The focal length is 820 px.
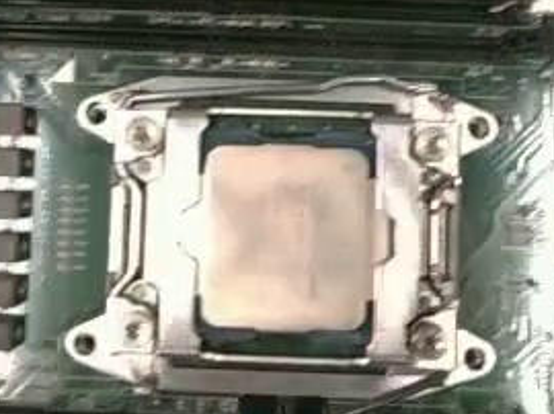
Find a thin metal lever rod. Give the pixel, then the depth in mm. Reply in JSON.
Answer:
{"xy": [407, 394], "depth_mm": 202}

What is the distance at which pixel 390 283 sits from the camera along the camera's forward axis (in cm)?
19.5

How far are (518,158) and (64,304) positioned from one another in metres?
0.116

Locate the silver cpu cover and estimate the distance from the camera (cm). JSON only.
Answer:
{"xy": [142, 232], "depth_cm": 19.4}

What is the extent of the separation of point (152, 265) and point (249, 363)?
0.033 m

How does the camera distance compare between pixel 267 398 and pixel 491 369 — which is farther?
pixel 491 369

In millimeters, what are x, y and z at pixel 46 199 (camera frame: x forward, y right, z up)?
(197, -56, 2)

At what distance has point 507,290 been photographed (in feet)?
0.669

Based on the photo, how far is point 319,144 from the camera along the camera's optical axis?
7.67 inches

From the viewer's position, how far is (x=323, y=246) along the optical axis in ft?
0.634

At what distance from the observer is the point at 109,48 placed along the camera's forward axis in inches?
7.74

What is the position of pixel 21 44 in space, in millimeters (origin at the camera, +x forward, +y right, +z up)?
(195, -63, 40)

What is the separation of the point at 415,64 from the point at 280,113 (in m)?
0.036

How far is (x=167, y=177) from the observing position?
19.3 cm

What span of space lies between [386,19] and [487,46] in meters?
0.025

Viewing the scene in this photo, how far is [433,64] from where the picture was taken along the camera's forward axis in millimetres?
201

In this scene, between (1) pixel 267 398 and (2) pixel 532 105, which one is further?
(2) pixel 532 105

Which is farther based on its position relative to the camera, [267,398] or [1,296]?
[1,296]

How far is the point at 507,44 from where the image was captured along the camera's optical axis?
0.199m
